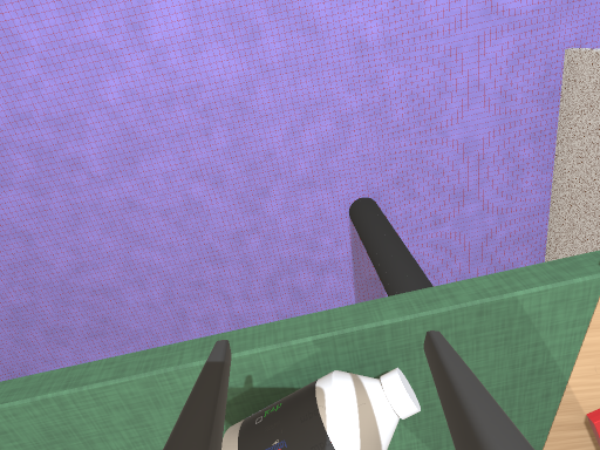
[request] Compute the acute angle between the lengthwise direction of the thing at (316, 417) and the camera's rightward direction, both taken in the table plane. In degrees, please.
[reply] 33
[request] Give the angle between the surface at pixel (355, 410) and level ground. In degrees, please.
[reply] 64
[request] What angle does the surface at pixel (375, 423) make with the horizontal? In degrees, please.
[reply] 44
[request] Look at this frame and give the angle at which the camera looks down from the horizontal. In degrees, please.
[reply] 64
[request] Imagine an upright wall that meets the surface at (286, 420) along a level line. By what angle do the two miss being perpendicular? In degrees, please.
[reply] 83
